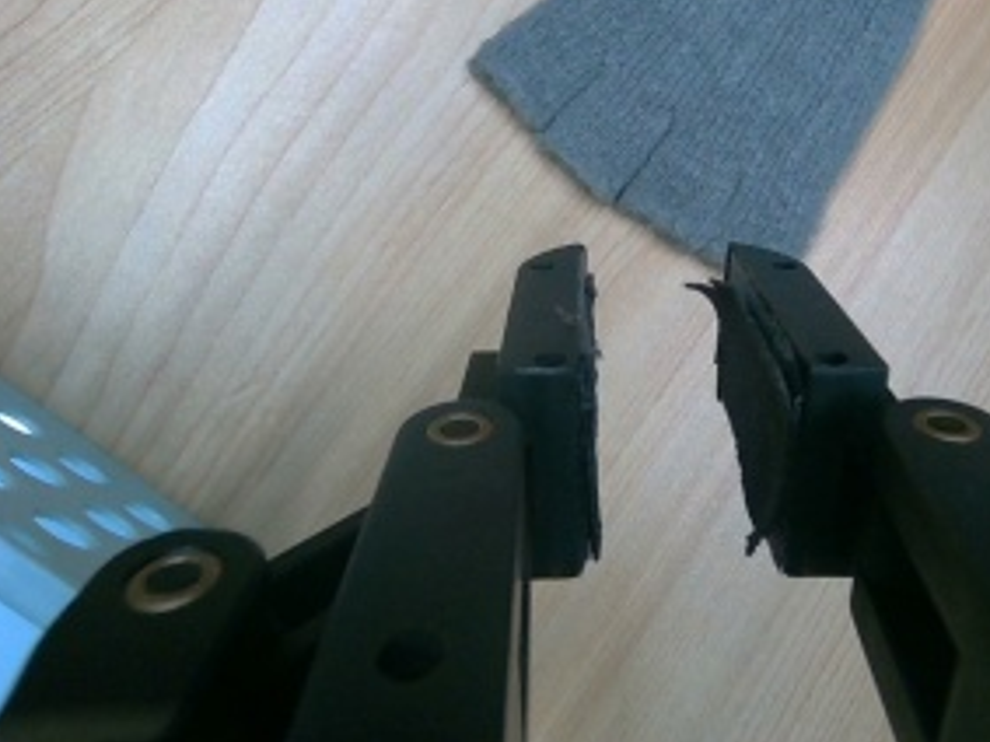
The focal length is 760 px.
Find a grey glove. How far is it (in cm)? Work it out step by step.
Position in the image: (722, 64)
Opposite edges: (484, 84), (890, 84)
Size in the image = 890 - 484 = 406 px
True size ≈ 10.7 cm
Depth = focal length * true size / size in the image = 760 * 10.7 / 406 = 20.0 cm
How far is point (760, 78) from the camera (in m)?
0.19
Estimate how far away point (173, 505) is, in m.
0.16
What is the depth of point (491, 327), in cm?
17.7
